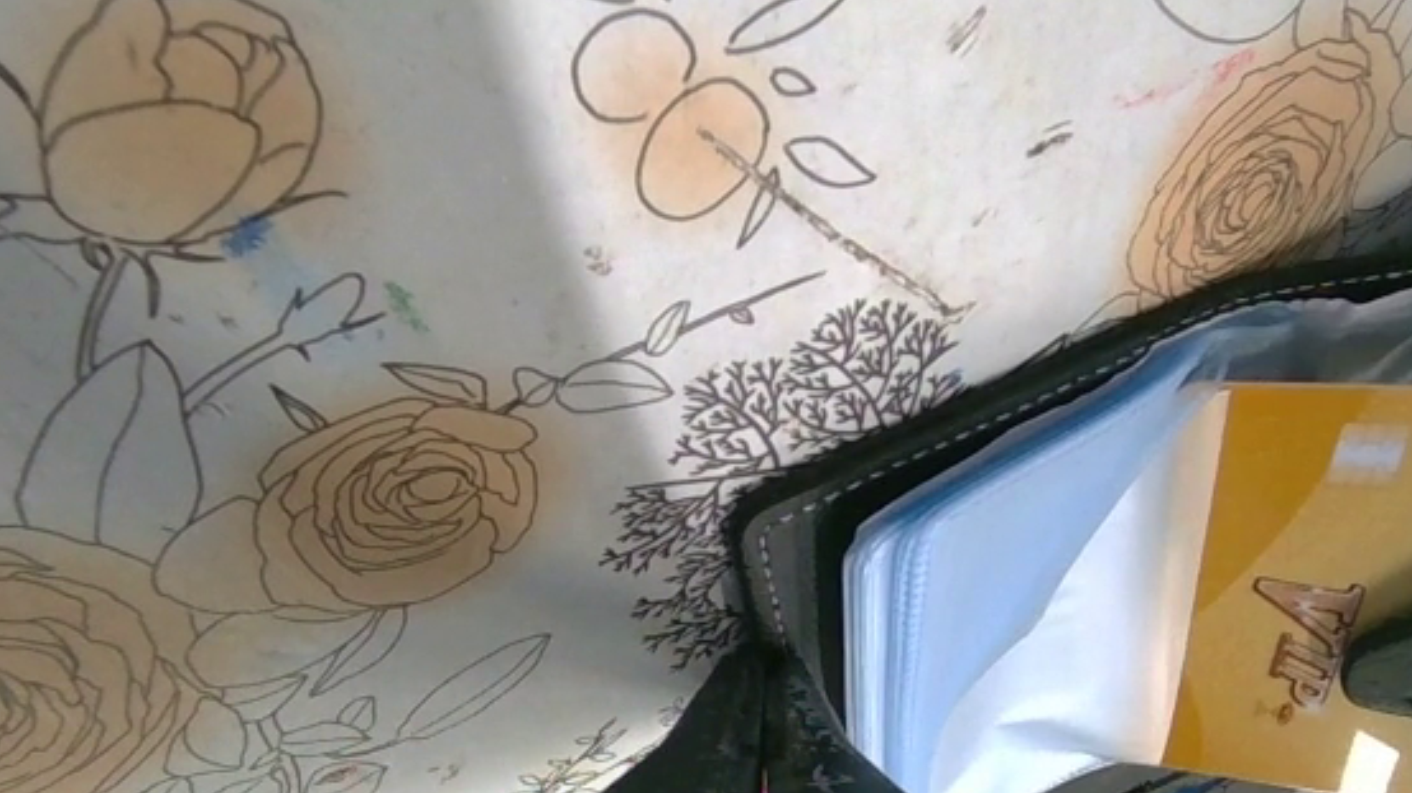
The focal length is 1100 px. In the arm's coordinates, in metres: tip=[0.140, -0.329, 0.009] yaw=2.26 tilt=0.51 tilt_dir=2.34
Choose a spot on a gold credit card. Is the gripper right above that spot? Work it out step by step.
Gold credit card: pixel (1387, 483)
Spot straight below the gripper: (756, 668)
Error right in the picture ≈ 0.087 m
Error up in the picture ≈ 0.015 m
Picture right, in the arm's axes = (cos(yaw), sin(yaw)) = (cos(2.26), sin(2.26)) = (-0.636, 0.772)
Picture up, in the arm's axes = (-sin(yaw), cos(yaw)) = (-0.772, -0.636)
Move = error right * picture right + error up * picture up = 0.087 * (-0.636, 0.772) + 0.015 * (-0.772, -0.636) = (-0.067, 0.058) m
Target = tip + move = (0.140, -0.329) + (-0.067, 0.058) = (0.073, -0.271) m
Length of the move = sqrt((-0.067)^2 + 0.058^2) = 0.089 m
Lined up (within 0.02 m)? 0.089 >= 0.02, so no
